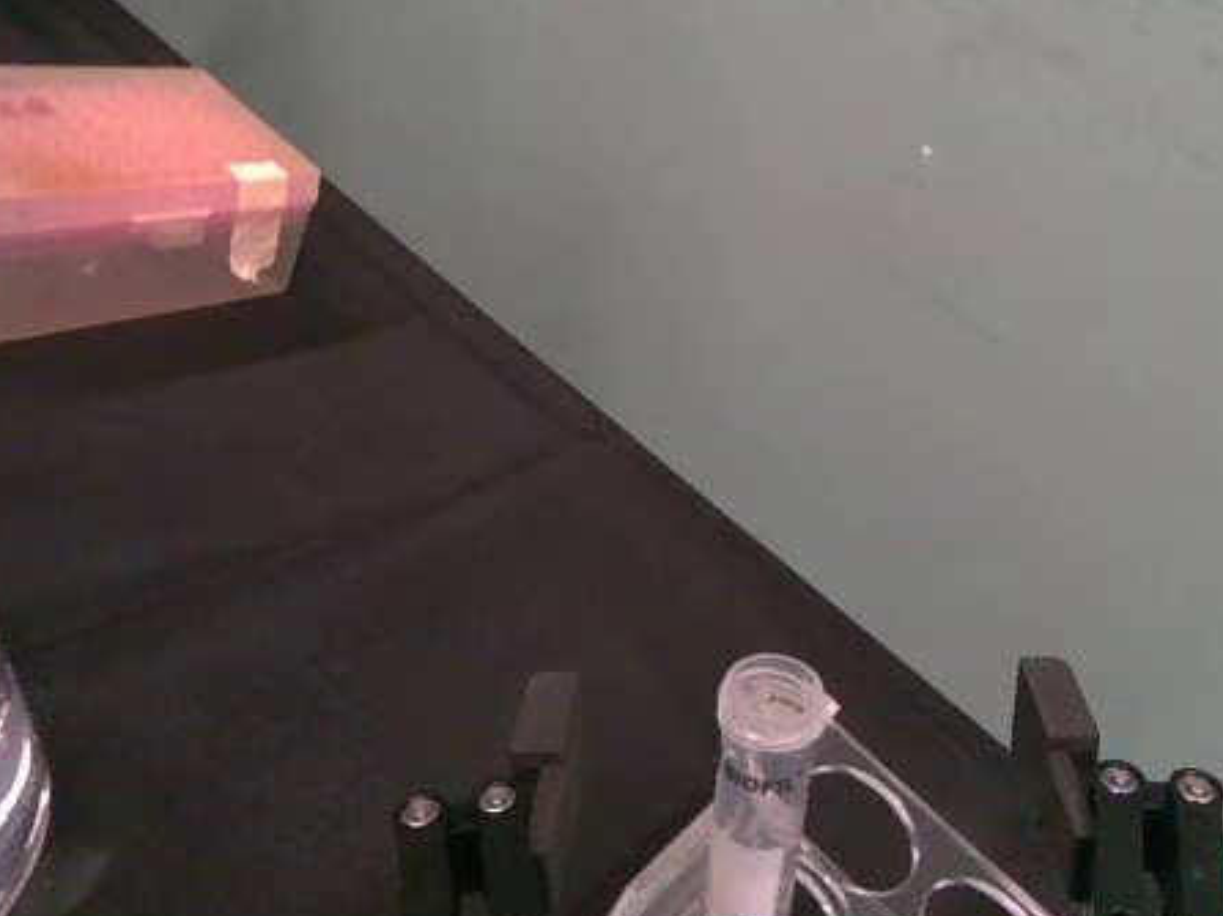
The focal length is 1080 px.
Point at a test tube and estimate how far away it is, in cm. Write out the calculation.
Position in the image: (777, 711)
Edge pixels: (717, 791), (808, 798)
Apparent span = sqrt((808 - 717)^2 + (798 - 791)^2) = 91 px
Actual span: about 1.6 cm
Distance = focal length * actual span / apparent span = 1080 * 1.6 / 91 = 19.0 cm
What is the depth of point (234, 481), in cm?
33.7
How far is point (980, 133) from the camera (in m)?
0.699
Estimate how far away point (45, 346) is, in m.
0.344
